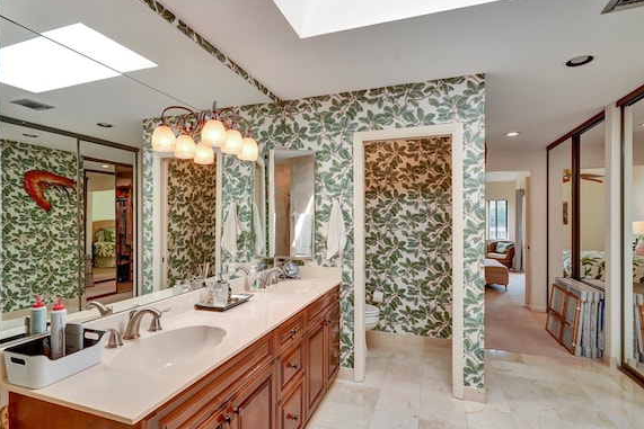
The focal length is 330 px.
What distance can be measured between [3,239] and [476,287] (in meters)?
2.73

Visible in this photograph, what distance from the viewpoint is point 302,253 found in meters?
2.93

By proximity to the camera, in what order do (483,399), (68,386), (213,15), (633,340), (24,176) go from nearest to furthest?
(68,386), (24,176), (213,15), (483,399), (633,340)

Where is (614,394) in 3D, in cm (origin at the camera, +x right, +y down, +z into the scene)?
(230, 142, 260)

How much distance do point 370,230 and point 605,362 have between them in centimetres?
255

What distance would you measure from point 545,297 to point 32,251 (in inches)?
230

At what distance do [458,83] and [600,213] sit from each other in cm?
396

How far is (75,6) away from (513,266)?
9.87m

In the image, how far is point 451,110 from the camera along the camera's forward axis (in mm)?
2538

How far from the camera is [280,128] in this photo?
2.98 meters

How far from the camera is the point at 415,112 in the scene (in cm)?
262

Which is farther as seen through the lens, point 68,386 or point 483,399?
point 483,399

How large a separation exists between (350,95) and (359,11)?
0.98m

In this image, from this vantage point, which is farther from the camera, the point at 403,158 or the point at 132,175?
the point at 403,158

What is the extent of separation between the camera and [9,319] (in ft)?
3.90

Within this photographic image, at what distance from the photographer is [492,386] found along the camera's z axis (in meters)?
2.72

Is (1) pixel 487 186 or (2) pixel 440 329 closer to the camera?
(2) pixel 440 329

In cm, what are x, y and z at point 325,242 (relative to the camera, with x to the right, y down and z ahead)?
(3, 25, 289)

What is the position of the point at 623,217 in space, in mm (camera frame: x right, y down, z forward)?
(2806, 29, 3054)

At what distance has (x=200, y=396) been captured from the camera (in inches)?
45.3

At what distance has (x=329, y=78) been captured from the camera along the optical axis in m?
2.49

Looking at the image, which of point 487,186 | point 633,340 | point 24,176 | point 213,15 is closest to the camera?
point 24,176

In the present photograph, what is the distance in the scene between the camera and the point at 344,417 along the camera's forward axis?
230 centimetres
